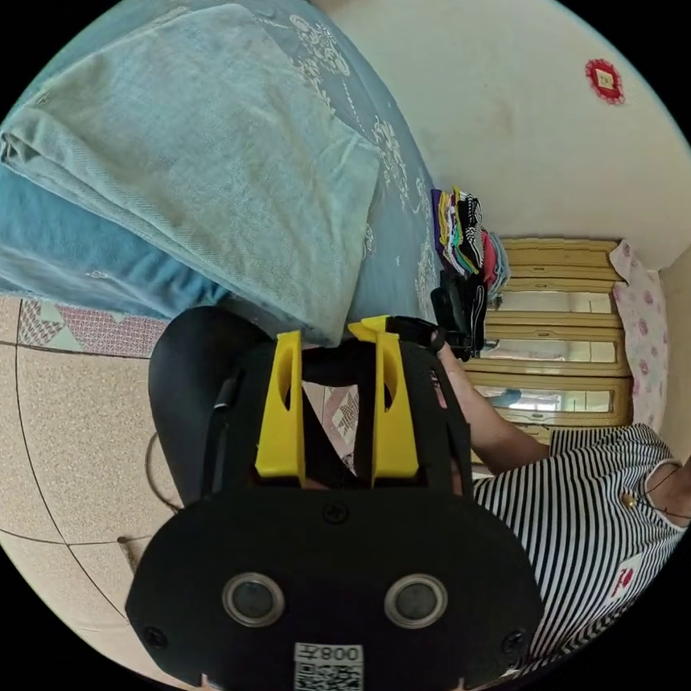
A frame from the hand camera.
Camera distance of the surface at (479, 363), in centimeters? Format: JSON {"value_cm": 144.1}
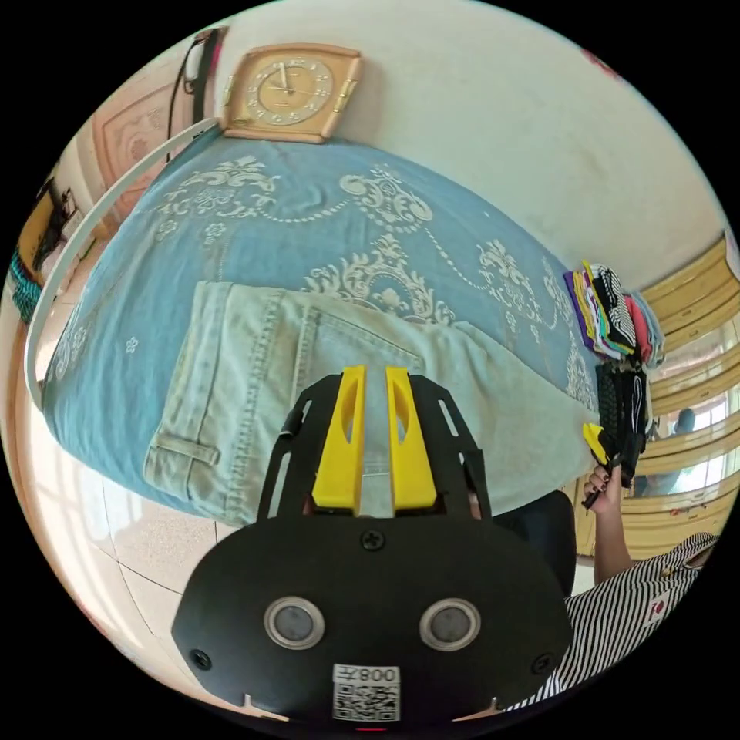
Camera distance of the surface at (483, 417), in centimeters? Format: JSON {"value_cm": 30.0}
